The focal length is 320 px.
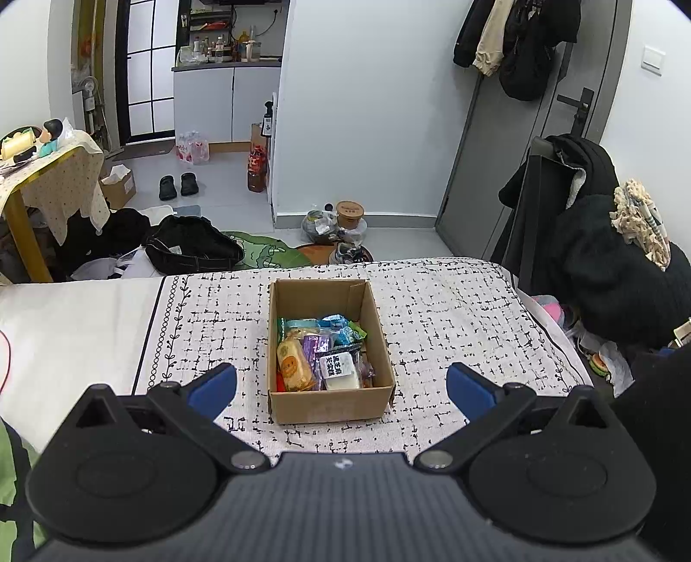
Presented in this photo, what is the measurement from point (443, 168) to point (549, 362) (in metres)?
1.35

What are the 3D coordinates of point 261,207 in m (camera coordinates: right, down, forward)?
(-0.453, -0.456, 1.731)

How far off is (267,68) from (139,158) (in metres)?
1.32

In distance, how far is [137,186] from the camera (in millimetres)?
1819

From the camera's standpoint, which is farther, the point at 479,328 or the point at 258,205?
the point at 258,205

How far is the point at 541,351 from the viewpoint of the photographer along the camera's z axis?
1.744 feet

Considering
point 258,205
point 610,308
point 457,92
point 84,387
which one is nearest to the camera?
point 84,387

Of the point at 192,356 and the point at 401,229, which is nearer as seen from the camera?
the point at 192,356

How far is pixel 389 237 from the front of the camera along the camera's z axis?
1.70 m

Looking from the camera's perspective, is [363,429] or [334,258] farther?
[334,258]

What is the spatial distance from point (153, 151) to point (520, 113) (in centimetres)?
278.3

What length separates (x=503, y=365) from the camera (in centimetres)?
52.4

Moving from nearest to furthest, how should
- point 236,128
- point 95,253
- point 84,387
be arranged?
point 84,387 → point 95,253 → point 236,128

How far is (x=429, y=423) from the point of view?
0.43 meters

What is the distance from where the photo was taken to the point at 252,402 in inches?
16.94

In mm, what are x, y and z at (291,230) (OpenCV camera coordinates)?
(-257, -297, 1608)

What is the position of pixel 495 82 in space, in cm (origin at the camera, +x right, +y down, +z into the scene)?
(72.2, -96.9, 115.7)

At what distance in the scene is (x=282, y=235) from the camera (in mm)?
1563

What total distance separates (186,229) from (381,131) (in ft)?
3.25

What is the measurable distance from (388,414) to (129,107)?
3.31 metres

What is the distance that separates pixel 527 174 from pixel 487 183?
2.551ft

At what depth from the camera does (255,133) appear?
1.91 m

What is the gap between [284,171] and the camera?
1.48 metres
